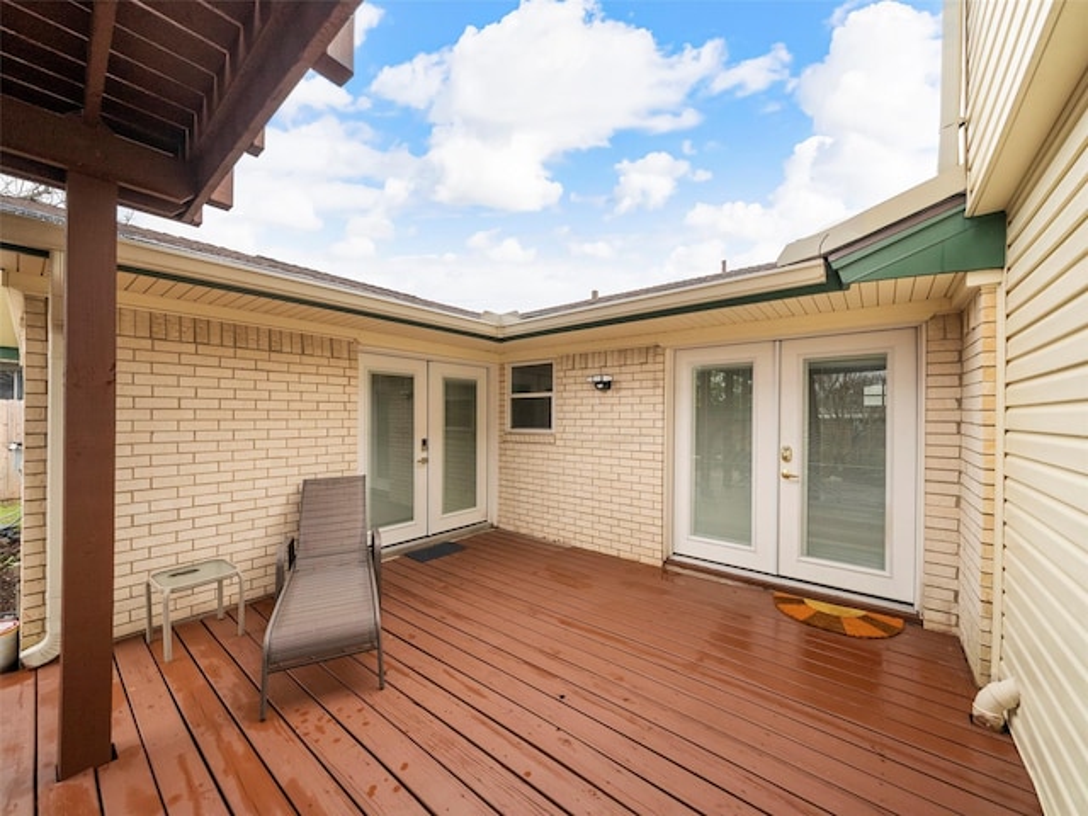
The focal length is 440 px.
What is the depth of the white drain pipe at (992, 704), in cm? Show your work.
Endpoints: (996, 680), (996, 731)
True size ≈ 25.1 cm
Size in pixels = 731 − 680 = 51 px
Distance from the camera = focal length × true size / size in pixels = 440 × 25.1 / 51 = 216.5 cm
